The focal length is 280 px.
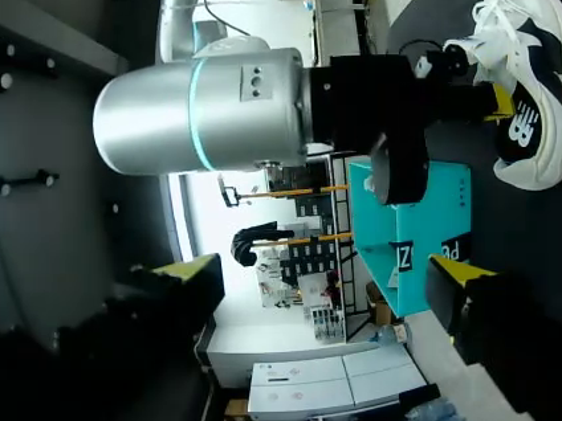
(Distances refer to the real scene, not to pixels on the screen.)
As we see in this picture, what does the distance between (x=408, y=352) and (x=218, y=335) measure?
100.93 inches

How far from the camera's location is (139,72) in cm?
20.0

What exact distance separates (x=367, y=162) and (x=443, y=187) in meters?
0.310

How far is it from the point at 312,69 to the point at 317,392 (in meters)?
3.170

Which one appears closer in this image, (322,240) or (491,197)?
(491,197)

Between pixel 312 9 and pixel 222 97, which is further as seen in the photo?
pixel 312 9

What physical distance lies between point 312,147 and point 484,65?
3.043 metres

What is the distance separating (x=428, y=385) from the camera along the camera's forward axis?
2122 millimetres

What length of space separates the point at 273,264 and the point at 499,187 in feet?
11.072

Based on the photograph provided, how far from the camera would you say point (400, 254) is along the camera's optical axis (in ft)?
1.487

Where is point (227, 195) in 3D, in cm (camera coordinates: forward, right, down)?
(263.9, -51.3, -13.6)

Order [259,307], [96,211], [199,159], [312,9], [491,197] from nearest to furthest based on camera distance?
[199,159]
[491,197]
[312,9]
[96,211]
[259,307]

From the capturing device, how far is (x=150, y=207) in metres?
3.243

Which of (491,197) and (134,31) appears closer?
(491,197)

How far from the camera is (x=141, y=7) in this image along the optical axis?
2553 millimetres

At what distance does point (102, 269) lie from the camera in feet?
9.265

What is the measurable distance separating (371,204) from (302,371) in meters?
2.862

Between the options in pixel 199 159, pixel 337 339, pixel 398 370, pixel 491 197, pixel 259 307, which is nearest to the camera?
pixel 199 159

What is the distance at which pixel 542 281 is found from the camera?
0.252 m

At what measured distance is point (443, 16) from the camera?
1.228ft

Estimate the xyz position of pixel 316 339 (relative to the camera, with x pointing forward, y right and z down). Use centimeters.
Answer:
(332.6, 39.3, 168.8)

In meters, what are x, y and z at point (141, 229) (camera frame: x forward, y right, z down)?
(3.336, -1.831, 0.314)

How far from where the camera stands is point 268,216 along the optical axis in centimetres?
344.4
